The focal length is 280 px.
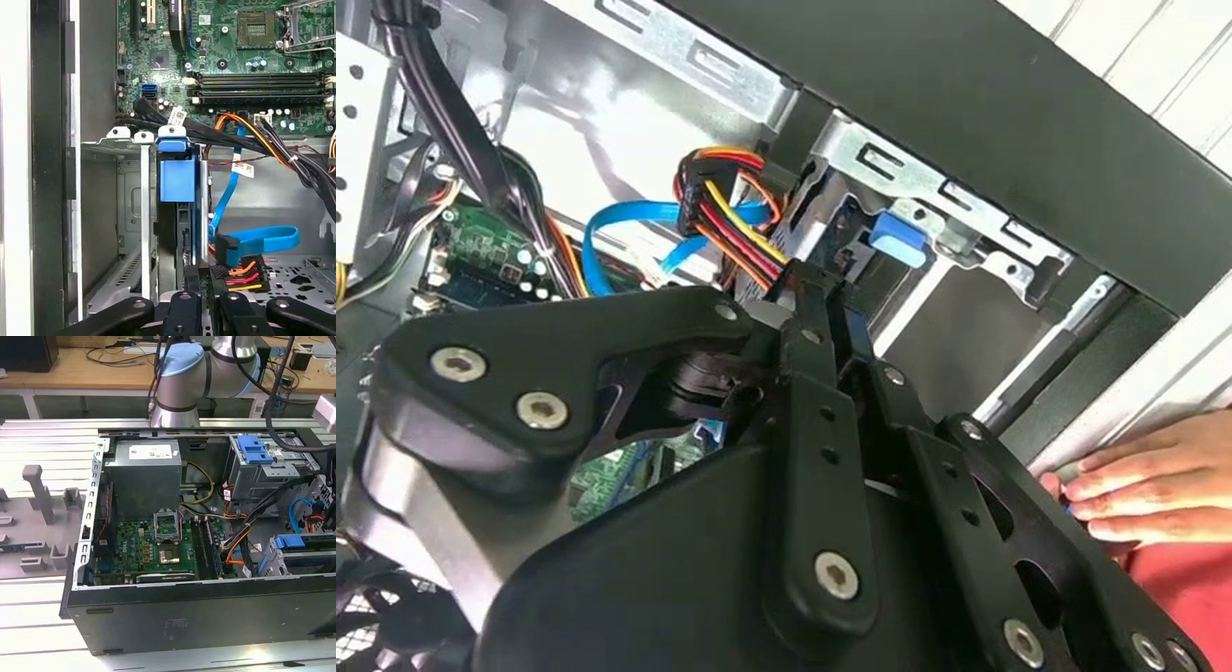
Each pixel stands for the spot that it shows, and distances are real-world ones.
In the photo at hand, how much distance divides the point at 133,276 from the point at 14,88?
0.280 m

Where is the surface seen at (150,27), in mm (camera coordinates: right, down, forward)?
(-20, -159, 315)

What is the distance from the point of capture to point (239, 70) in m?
0.311

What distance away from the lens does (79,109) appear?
174mm

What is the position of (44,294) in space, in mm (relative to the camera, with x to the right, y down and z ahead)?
(-73, 76, 168)

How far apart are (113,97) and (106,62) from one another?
38mm

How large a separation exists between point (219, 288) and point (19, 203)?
0.310 m

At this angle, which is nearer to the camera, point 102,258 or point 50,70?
point 50,70

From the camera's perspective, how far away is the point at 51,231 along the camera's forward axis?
6.60 inches

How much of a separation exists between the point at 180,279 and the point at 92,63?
0.626 ft

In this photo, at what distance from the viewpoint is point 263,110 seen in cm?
30.1

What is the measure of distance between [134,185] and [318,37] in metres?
0.262

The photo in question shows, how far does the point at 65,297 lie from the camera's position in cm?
16.9

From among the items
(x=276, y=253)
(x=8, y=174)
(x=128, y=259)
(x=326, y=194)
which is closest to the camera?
(x=326, y=194)

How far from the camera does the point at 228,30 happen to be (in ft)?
1.024

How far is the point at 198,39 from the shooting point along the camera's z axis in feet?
1.000

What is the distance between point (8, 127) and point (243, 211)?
0.312m

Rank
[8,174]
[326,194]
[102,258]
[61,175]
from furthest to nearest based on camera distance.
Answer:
[8,174], [102,258], [326,194], [61,175]

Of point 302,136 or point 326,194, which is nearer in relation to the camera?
point 326,194

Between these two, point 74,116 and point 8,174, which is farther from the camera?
point 8,174

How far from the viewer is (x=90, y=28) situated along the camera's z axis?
24.4cm

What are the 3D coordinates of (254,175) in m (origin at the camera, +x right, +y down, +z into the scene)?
(0.105, 0.010, 0.326)

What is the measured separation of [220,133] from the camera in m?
0.246
